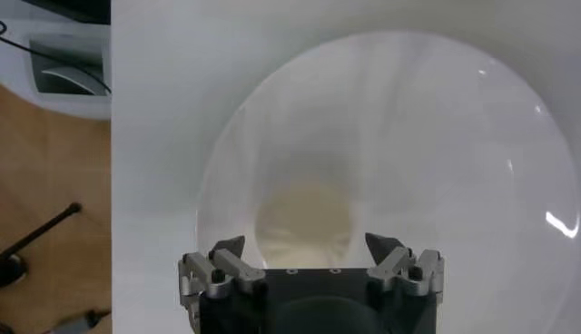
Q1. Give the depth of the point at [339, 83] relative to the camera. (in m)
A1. The camera is separated from the point at [339, 83] by 0.235 metres.

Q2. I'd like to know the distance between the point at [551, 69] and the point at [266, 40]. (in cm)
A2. Taking depth into account, the point at [551, 69] and the point at [266, 40] are 24.4 centimetres apart.

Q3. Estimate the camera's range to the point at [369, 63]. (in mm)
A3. The distance from the camera to the point at [369, 63] is 232 millimetres.

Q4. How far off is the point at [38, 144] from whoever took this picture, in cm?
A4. Measured from the camera, the point at [38, 144] is 94.3 centimetres away.

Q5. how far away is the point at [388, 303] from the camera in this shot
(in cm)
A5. In this image, the depth of the point at [388, 303] is roughly 14.3 centimetres.

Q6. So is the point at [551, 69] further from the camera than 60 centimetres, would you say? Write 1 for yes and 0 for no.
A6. 0

